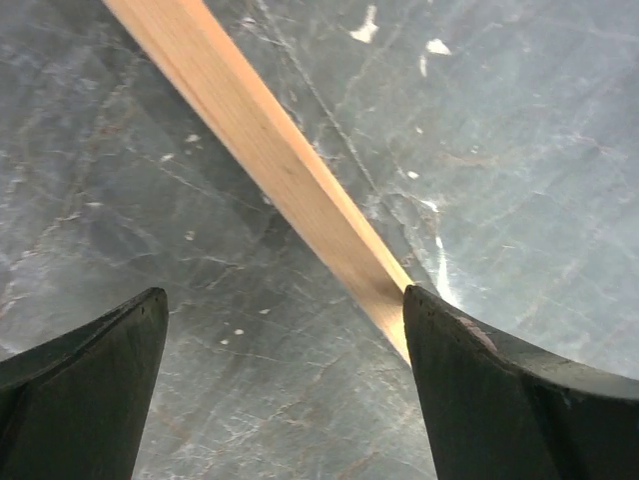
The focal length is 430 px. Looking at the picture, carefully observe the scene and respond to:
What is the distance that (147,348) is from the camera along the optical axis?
4.85 inches

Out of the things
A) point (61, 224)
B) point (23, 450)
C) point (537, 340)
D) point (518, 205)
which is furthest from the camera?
point (537, 340)

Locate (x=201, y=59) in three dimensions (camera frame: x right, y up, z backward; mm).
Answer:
(-32, 49, -116)

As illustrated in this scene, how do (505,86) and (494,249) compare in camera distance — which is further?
(494,249)

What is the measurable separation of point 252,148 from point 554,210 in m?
0.123

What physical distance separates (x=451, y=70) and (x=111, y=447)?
148 mm

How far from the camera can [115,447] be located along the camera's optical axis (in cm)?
10.0

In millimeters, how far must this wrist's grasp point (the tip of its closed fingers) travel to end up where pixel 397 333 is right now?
51

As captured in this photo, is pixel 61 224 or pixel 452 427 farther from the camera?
pixel 61 224

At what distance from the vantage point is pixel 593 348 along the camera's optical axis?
21.1cm

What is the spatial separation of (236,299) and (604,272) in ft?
0.518

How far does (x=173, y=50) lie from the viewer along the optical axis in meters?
0.115

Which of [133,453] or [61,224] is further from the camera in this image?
[61,224]

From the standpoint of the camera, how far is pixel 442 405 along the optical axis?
0.113 meters

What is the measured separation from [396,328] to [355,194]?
5.5 cm

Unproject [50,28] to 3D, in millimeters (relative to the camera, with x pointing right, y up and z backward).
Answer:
(-78, 61, -118)

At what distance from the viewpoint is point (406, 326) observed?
146 millimetres

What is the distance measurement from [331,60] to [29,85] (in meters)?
0.093

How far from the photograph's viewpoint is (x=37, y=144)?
0.129 m

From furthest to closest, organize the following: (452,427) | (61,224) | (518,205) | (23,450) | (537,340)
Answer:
(537,340) → (518,205) → (61,224) → (452,427) → (23,450)

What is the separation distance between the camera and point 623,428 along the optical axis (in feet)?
0.179

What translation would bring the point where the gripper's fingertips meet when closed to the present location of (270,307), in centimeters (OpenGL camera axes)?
(-0.7, -0.7, -2.0)

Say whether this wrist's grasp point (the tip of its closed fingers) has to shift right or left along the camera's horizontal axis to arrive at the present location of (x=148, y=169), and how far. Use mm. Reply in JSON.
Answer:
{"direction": "left", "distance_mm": 44}

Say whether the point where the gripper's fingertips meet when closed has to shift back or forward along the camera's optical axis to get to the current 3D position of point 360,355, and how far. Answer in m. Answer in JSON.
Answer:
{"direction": "forward", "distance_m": 0.038}

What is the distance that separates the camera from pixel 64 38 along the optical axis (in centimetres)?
12.0

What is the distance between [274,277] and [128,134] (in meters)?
0.072

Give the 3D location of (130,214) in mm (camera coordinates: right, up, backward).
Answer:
(-65, 9, -143)
